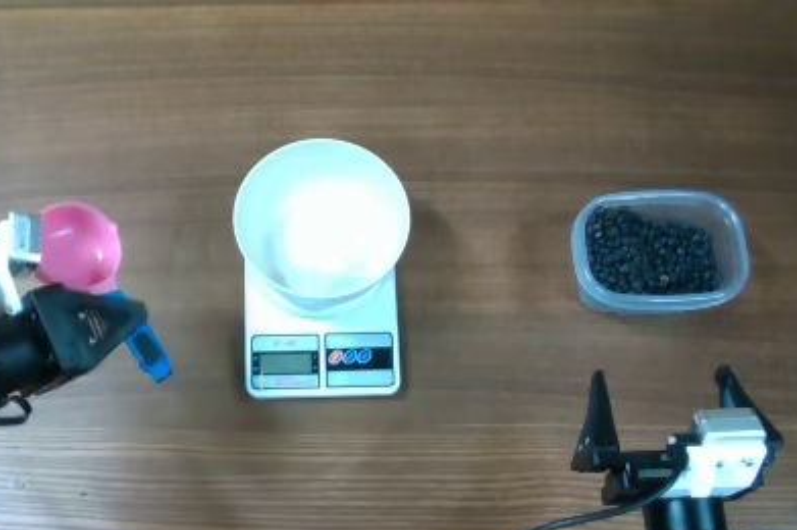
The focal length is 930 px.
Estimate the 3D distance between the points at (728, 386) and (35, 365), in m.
0.53
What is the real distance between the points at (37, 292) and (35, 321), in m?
0.02
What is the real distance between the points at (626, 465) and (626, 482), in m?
0.01
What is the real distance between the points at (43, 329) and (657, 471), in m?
0.45
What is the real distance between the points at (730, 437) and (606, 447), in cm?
12.5
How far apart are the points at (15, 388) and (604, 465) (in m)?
0.44
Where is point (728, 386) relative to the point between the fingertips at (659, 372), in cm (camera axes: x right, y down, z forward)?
4.8, 1.1, -1.7
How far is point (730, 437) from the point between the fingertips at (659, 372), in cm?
7.5
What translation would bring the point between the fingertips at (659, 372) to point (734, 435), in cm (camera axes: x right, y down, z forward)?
5.8, 5.0, -0.5
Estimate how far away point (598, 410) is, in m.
0.71
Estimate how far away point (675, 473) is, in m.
0.68
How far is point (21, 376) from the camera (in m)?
0.67
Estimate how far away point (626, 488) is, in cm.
68.5
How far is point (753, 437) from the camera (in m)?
0.69
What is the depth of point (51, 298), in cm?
66.4
